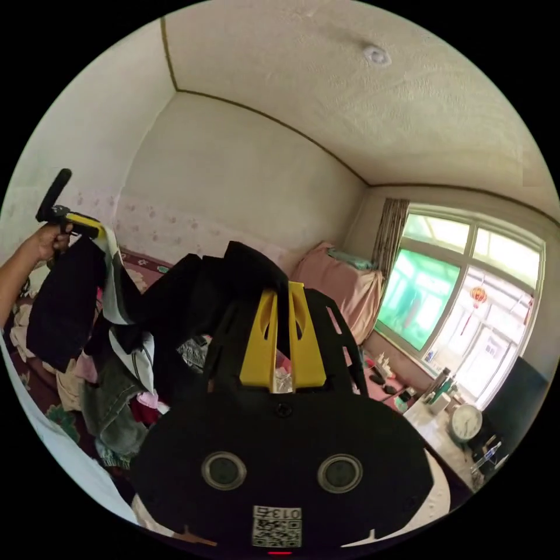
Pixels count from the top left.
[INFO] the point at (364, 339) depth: 149 cm
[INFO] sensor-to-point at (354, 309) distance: 142 cm
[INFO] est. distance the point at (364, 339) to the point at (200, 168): 251 cm
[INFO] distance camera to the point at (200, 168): 139 cm
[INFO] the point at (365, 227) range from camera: 185 cm
